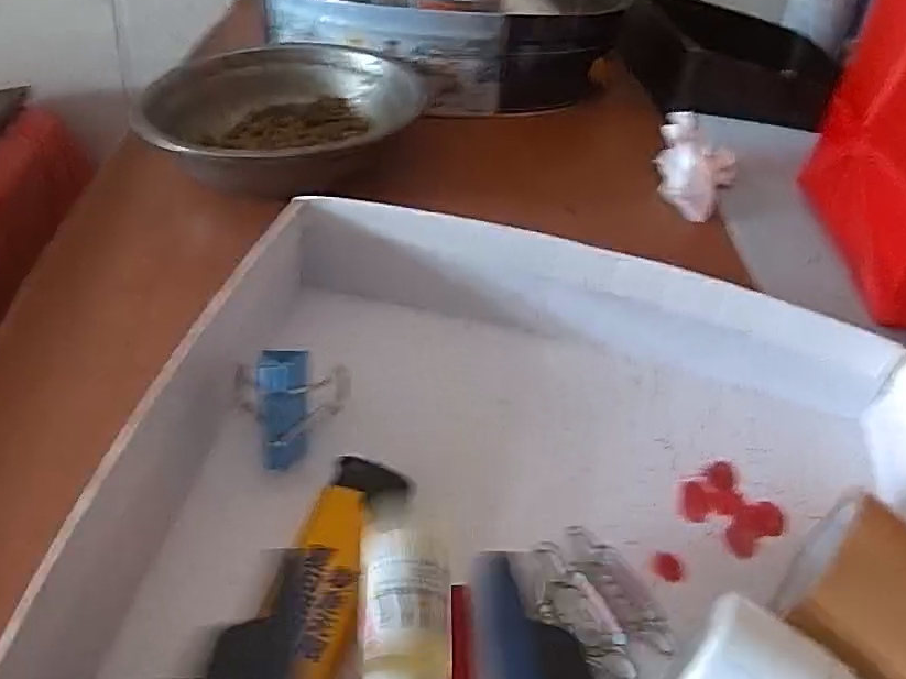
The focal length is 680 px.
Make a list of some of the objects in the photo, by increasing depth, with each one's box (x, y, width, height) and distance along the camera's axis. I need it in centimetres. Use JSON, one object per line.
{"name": "metal paper clip", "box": [234, 350, 115, 121], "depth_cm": 19.8}
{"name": "metal bowl", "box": [131, 44, 297, 154], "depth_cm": 33.9}

